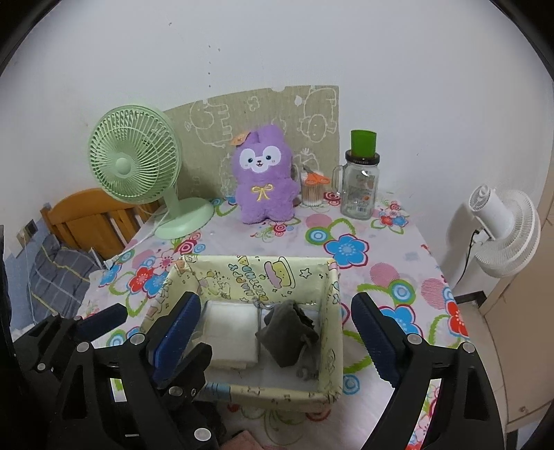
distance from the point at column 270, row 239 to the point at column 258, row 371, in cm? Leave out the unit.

25.8

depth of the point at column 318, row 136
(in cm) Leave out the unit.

46.8

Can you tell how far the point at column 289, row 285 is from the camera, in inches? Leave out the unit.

9.9

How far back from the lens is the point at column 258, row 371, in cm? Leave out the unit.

21.6

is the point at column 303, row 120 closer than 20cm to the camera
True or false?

false

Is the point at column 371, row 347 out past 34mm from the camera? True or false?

true

